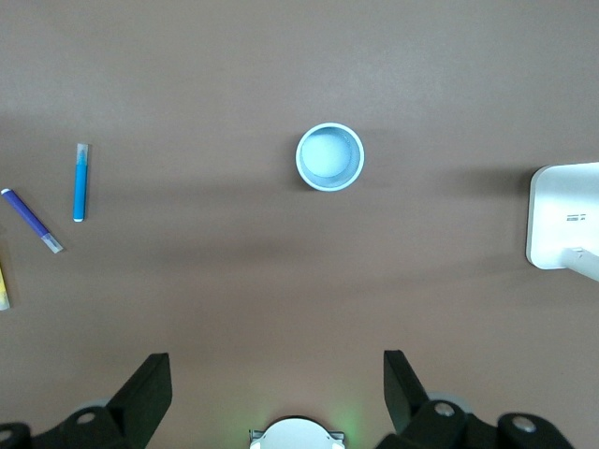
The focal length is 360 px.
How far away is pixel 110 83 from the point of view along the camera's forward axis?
1.834ft

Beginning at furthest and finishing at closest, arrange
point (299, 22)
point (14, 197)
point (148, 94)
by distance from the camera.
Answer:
point (14, 197), point (148, 94), point (299, 22)

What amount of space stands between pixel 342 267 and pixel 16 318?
2.030 feet

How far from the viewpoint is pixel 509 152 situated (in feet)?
1.828

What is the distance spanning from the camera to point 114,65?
21.72 inches

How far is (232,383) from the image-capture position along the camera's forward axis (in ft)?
2.269

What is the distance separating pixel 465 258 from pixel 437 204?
0.108m

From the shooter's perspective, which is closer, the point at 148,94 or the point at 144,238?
the point at 148,94

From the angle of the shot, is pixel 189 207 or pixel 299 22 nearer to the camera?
pixel 299 22

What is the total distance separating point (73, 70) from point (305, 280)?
1.633 feet

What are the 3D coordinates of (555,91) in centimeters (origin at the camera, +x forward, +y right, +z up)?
(53.2, 37.6, 20.0)

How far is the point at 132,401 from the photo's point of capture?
115mm

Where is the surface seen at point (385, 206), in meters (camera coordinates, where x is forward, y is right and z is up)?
(0.589, 0.135, 0.032)

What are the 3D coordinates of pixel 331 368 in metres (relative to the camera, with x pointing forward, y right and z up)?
(0.672, 0.056, -0.265)

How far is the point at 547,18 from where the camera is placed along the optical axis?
508mm

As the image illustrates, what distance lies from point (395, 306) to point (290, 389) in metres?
0.259

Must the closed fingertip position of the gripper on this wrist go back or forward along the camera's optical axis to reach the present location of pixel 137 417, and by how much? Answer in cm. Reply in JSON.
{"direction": "back", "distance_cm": 4.5}

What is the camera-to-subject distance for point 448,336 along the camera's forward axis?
64.4 centimetres

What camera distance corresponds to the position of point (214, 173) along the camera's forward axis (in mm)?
588

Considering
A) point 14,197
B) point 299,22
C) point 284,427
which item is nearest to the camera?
point 299,22

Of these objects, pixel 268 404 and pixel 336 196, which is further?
pixel 268 404

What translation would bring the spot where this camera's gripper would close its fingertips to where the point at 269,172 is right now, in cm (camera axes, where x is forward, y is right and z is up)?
(42.0, -4.2, 14.6)

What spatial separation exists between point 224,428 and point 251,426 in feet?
0.184

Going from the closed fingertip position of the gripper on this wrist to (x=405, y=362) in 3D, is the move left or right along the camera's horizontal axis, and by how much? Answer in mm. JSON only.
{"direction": "right", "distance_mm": 50}

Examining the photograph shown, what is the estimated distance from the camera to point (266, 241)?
2.015 feet

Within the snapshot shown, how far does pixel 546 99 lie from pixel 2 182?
88.4 cm

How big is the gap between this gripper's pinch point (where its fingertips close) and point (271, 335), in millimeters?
517
